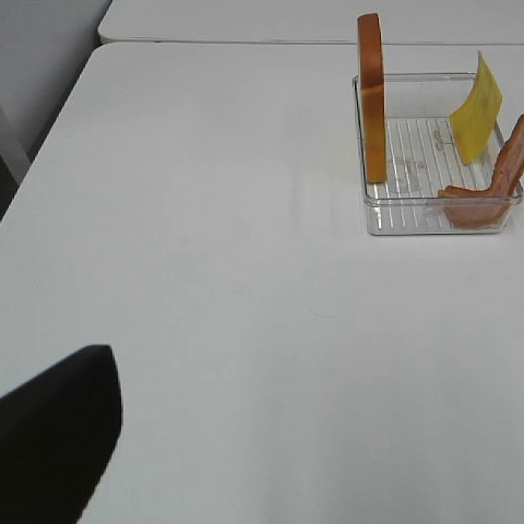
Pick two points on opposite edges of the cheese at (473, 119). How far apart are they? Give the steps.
True span ≈ 8.6 cm
Endpoints: (458, 153), (494, 75)
Span in the image = √((494 - 458)² + (153 - 75)²) = 86 px
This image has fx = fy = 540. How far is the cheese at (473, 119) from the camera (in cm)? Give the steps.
Distance from the camera = focal length × true span / span in the image = 540 × 8.6 / 86 = 54.0 cm
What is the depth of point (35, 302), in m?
0.423
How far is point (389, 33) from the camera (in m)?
0.715
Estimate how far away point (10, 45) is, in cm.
54.2
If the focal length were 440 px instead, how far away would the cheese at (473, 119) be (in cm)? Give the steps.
Distance from the camera = focal length × true span / span in the image = 440 × 8.6 / 86 = 44.0 cm
